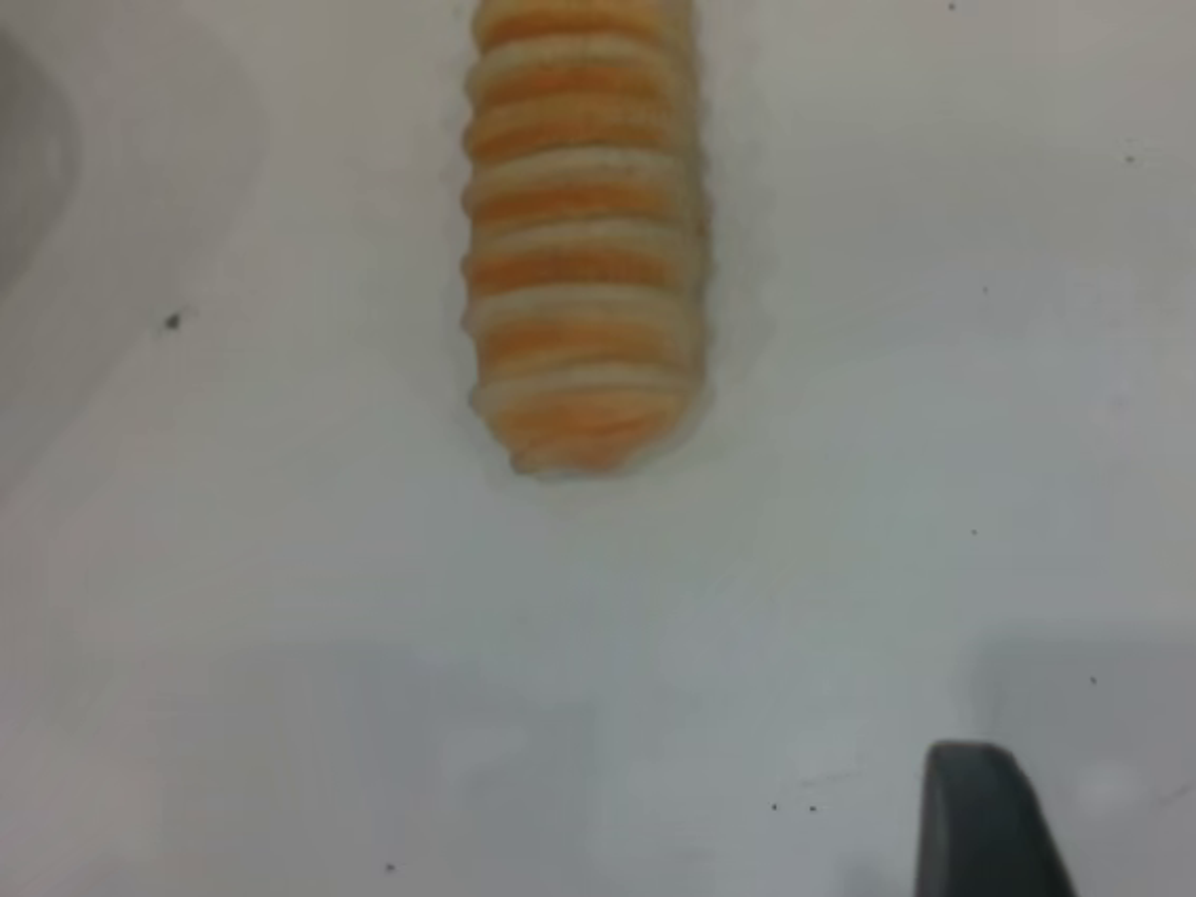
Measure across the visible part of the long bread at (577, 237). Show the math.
True size ≈ 6.3 cm
Edge pixels: (471, 237), (709, 237)
Size in pixels = 709 - 471 = 238 px
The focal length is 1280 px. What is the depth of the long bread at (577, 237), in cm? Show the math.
Distance = focal length * true size / size in pixels = 1280 * 6.3 / 238 = 33.9 cm
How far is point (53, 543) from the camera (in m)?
0.376
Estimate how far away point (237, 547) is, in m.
0.366
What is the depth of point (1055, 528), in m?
0.329
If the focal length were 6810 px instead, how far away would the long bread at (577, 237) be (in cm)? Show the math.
Distance = focal length * true size / size in pixels = 6810 * 6.3 / 238 = 180.3 cm
